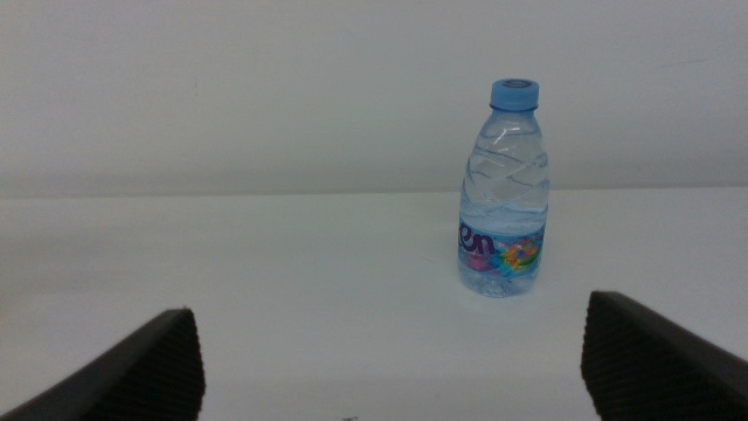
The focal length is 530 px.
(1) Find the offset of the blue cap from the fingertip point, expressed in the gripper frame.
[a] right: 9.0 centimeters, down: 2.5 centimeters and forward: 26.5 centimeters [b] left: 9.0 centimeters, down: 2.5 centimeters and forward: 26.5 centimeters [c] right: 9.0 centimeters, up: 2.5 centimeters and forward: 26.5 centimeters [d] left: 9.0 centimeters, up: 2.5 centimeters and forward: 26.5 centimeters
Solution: c
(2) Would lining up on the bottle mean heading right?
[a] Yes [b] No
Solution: a
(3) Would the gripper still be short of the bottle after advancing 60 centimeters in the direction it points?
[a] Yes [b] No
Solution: b
